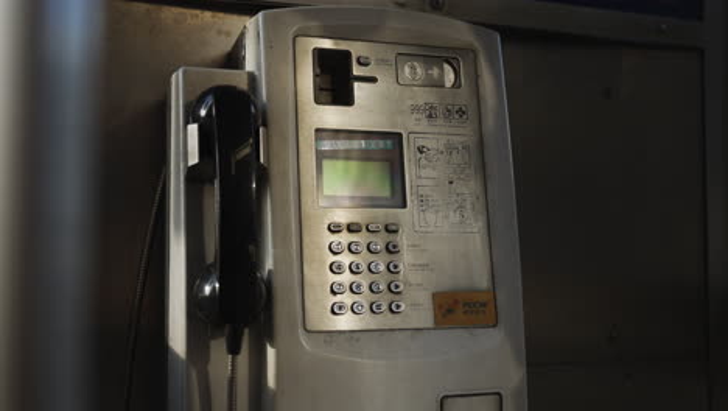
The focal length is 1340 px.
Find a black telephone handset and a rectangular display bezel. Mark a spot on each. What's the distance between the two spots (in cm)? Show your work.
Black telephone handset: pixel (232, 201), depth: about 107.9 cm
Rectangular display bezel: pixel (363, 156), depth: about 115.2 cm
Difference in the image plane: about 11.2 cm
Depth difference = 115.2 - 107.9 = 7.3 cm
Straight-line distance = sqrt(difference in the image plane^2 + depth difference^2) = sqrt(11.2^2 + 7.3^2) = 13.4 cm
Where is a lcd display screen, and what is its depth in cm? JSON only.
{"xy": [360, 168], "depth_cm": 114.9}
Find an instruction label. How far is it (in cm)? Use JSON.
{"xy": [444, 184], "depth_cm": 116.4}
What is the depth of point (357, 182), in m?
1.145
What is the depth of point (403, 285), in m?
1.124
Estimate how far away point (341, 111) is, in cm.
114.5
